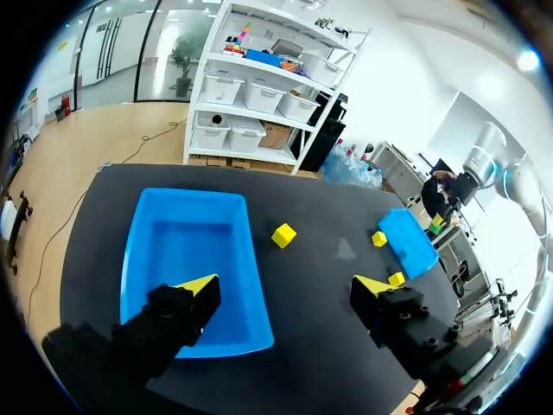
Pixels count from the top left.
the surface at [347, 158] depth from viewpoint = 1.84 m
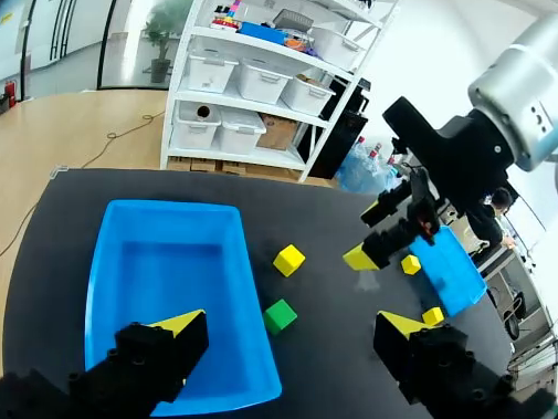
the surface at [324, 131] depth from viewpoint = 1.67 m
